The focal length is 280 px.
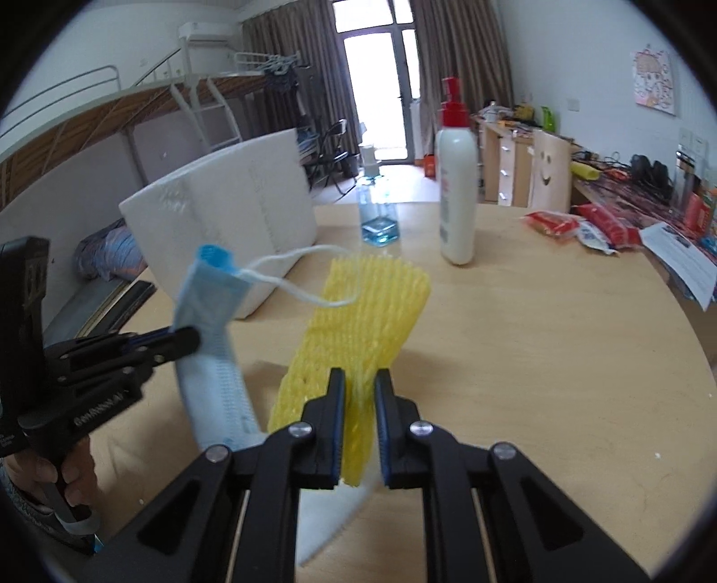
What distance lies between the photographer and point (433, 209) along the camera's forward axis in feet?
1.315

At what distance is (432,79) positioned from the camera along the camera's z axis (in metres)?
2.283

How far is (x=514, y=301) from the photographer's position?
23.5cm

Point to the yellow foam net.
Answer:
(359, 323)

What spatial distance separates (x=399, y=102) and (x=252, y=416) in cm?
375.4

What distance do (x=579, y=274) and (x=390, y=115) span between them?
3.596 metres

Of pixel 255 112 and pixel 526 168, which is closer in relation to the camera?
pixel 526 168

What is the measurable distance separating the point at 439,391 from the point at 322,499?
108 mm

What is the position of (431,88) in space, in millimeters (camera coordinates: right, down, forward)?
(843, -2523, 2365)

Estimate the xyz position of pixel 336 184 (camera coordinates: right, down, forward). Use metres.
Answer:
(-0.236, -1.312, 2.762)

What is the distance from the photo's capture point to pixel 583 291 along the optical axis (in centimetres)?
22.5

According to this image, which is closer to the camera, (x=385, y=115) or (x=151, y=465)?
(x=151, y=465)

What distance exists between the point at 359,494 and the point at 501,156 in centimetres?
188.6

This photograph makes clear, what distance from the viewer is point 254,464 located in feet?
0.212

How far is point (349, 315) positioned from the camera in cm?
13.9

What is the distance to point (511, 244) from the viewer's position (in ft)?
1.005

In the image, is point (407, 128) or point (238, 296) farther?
point (407, 128)

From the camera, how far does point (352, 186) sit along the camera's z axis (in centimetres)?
281.6
